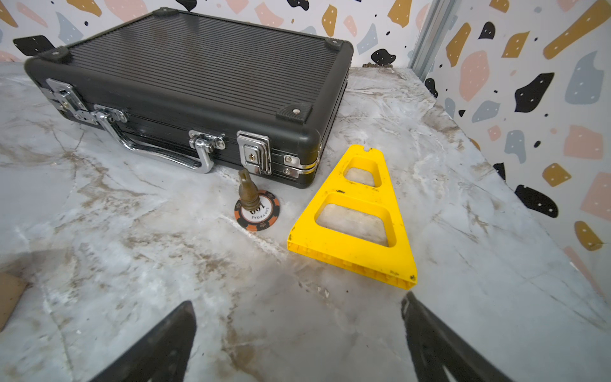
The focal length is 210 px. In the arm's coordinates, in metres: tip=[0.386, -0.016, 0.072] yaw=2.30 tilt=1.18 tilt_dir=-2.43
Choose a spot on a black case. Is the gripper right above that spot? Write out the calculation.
Black case: pixel (187, 80)
Spot straight below the gripper: (297, 336)
Offset right in the image: about -0.109 m
Offset up in the image: about 0.179 m
Image right, in the arm's axes = (cos(yaw), sin(yaw)) = (cos(2.30), sin(2.30)) = (-0.666, 0.746)
Image up, in the arm's axes = (-sin(yaw), cos(yaw)) = (-0.746, -0.666)
Move = offset right * image right + offset up * image up = -0.109 * (-0.666, 0.746) + 0.179 * (-0.746, -0.666) = (-0.061, -0.201) m
Target = tip + move = (0.386, -0.016) + (-0.061, -0.201) = (0.325, -0.217) m
Length of the move = sqrt((-0.061)^2 + (-0.201)^2) = 0.210 m
Lined up (within 0.02 m)? 0.210 >= 0.02, so no
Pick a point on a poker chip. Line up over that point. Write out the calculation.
Poker chip: pixel (255, 220)
Spot straight below the gripper: (297, 336)
Offset right in the image: about -0.038 m
Offset up in the image: about 0.078 m
Image right, in the arm's axes = (cos(yaw), sin(yaw)) = (cos(2.30), sin(2.30)) = (-0.666, 0.746)
Image up, in the arm's axes = (-sin(yaw), cos(yaw)) = (-0.746, -0.666)
Move = offset right * image right + offset up * image up = -0.038 * (-0.666, 0.746) + 0.078 * (-0.746, -0.666) = (-0.033, -0.080) m
Target = tip + move = (0.386, -0.016) + (-0.033, -0.080) = (0.353, -0.096) m
Length of the move = sqrt((-0.033)^2 + (-0.080)^2) = 0.087 m
Lined up already (within 0.02 m)? 0.087 >= 0.02, so no
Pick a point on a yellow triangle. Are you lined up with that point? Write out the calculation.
Yellow triangle: pixel (387, 264)
Spot straight below the gripper: (297, 336)
Offset right in the image: about 0.063 m
Offset up in the image: about 0.040 m
Image right, in the arm's axes = (cos(yaw), sin(yaw)) = (cos(2.30), sin(2.30)) = (-0.666, 0.746)
Image up, in the arm's axes = (-sin(yaw), cos(yaw)) = (-0.746, -0.666)
Move = offset right * image right + offset up * image up = 0.063 * (-0.666, 0.746) + 0.040 * (-0.746, -0.666) = (-0.072, 0.020) m
Target = tip + move = (0.386, -0.016) + (-0.072, 0.020) = (0.314, 0.004) m
Length of the move = sqrt((-0.072)^2 + 0.020^2) = 0.075 m
Lined up (within 0.02 m)? 0.075 >= 0.02, so no
